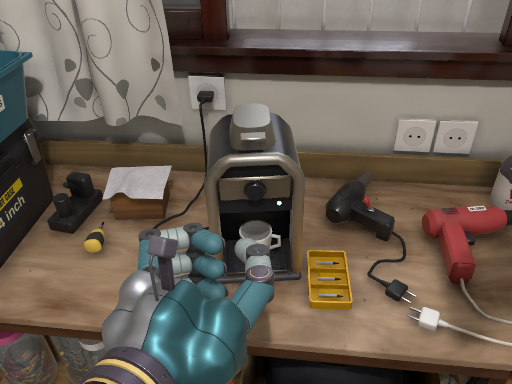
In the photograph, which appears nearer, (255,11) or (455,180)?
(455,180)

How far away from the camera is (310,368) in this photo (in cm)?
87.6

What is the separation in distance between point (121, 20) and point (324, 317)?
695mm

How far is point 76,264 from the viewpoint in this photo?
0.92 m

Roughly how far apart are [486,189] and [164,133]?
78.7 centimetres

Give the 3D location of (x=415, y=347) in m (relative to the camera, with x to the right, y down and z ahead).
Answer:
(0.259, 0.253, 0.750)

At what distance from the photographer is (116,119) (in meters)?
1.01

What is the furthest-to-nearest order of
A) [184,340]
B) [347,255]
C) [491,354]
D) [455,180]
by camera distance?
[455,180] → [347,255] → [491,354] → [184,340]

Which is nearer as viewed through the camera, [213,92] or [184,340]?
[184,340]

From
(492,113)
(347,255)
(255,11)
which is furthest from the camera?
(255,11)

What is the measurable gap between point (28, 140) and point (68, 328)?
399 millimetres

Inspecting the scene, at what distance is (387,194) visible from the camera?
107.9cm

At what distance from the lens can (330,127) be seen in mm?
1087

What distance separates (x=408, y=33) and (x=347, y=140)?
0.27 m

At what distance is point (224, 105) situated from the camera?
1077 mm

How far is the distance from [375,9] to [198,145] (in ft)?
5.64

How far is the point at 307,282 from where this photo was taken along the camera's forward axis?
0.87 meters

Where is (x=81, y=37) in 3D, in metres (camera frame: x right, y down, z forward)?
(-0.361, -0.320, 0.955)

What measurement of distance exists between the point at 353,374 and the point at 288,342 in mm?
197

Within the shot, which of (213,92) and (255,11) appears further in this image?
(255,11)

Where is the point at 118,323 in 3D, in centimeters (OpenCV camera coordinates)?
(-13.8, 13.2, 46.2)

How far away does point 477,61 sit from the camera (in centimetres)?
93.3

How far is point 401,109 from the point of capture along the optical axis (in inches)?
40.86
